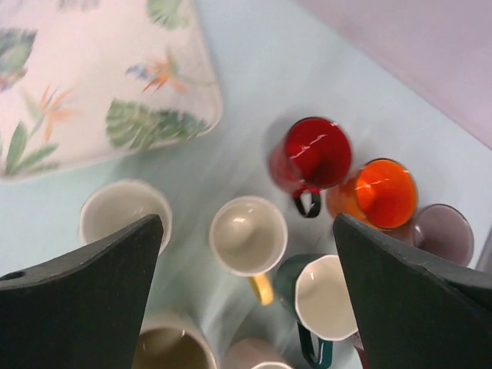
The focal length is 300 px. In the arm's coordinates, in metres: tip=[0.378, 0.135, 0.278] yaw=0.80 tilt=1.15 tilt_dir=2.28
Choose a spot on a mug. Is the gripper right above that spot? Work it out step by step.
Mug: pixel (248, 228)
Spot straight below the gripper: (216, 242)
Offset right in the picture ≈ 0.049 m
Offset up in the picture ≈ 0.024 m
Picture right, in the arm's axes = (cos(yaw), sin(yaw)) = (cos(0.80), sin(0.80)) = (0.697, 0.717)
Picture up, in the arm's axes = (-sin(yaw), cos(yaw)) = (-0.717, 0.697)
Move = offset right * picture right + offset up * picture up = 0.049 * (0.697, 0.717) + 0.024 * (-0.717, 0.697) = (0.017, 0.052) m
Goal = tip + move = (0.378, 0.135) + (0.017, 0.052) = (0.395, 0.187) m
Distance to move = sqrt(0.017^2 + 0.052^2) = 0.055 m
Lined up (within 0.02 m)? 0.055 >= 0.02, so no
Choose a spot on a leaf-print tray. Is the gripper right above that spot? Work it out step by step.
Leaf-print tray: pixel (106, 78)
Spot straight below the gripper: (216, 242)
Offset right in the picture ≈ -0.149 m
Offset up in the picture ≈ 0.222 m
Picture right, in the arm's axes = (cos(yaw), sin(yaw)) = (cos(0.80), sin(0.80)) = (0.697, 0.717)
Picture up, in the arm's axes = (-sin(yaw), cos(yaw)) = (-0.717, 0.697)
Move = offset right * picture right + offset up * picture up = -0.149 * (0.697, 0.717) + 0.222 * (-0.717, 0.697) = (-0.263, 0.048) m
Goal = tip + move = (0.378, 0.135) + (-0.263, 0.048) = (0.115, 0.183) m
Distance to move = sqrt((-0.263)^2 + 0.048^2) = 0.267 m
Lined up (within 0.02 m)? 0.267 >= 0.02, so no
